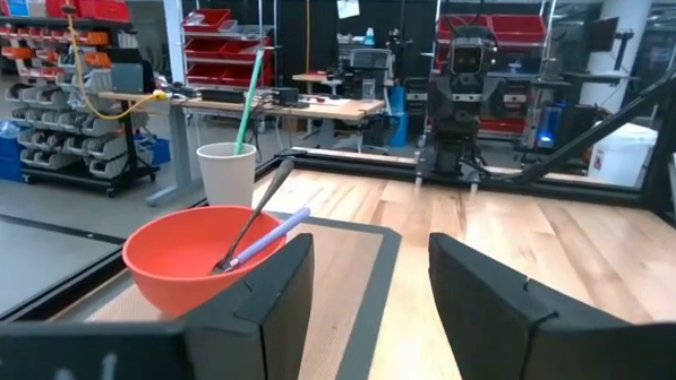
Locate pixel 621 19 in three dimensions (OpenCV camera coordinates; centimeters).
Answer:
(272.6, -164.1, 346.6)

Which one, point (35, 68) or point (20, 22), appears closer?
point (20, 22)

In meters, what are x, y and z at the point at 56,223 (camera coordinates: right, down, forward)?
(-1.827, 0.216, 2.365)

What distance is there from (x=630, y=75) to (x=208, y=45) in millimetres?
4662

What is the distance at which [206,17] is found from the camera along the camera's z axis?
447.9 cm

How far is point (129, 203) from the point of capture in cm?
271.2

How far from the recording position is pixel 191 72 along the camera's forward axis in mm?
4837

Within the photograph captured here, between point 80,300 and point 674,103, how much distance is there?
2.882ft

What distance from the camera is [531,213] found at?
618mm

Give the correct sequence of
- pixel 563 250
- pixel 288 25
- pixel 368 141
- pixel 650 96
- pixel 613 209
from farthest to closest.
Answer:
pixel 288 25, pixel 368 141, pixel 613 209, pixel 650 96, pixel 563 250

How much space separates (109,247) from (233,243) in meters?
2.11

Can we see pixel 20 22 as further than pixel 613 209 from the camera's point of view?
Yes

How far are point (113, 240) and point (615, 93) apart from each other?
167.44 inches

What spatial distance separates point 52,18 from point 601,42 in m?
4.45

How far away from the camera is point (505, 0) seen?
148.25 inches

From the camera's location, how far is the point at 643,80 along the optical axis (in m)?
3.43

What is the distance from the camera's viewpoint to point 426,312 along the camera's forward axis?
0.37 meters

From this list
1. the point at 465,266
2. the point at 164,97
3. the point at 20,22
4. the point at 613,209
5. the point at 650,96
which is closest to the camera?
the point at 465,266

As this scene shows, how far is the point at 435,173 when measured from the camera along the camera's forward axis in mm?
729

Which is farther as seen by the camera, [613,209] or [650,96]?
[613,209]

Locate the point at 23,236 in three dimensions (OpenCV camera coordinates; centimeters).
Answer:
(-189.0, 28.2, 219.2)

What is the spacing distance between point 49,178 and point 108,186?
606 mm

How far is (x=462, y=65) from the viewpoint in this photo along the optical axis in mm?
557
